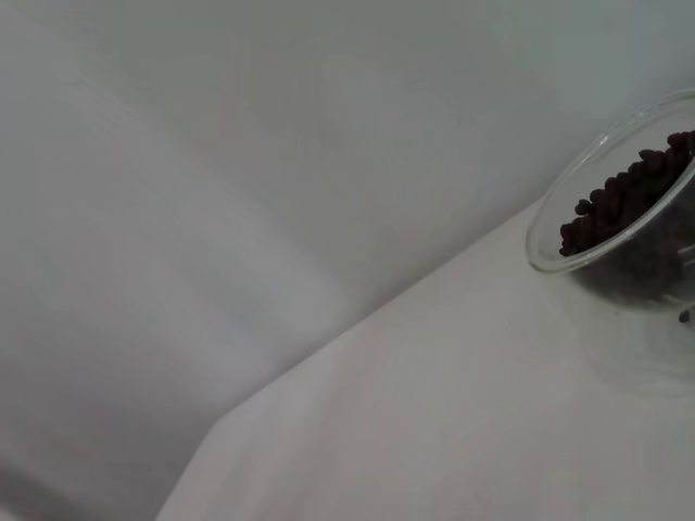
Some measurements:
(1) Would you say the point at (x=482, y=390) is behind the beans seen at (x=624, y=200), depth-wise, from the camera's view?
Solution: Yes
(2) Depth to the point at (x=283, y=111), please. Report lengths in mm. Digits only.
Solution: 537
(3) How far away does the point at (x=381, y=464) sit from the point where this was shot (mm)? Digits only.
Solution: 389
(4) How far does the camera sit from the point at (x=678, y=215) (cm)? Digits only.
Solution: 20.1
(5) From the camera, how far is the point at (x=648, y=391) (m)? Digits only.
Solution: 0.245
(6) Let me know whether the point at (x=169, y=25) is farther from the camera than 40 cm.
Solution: Yes
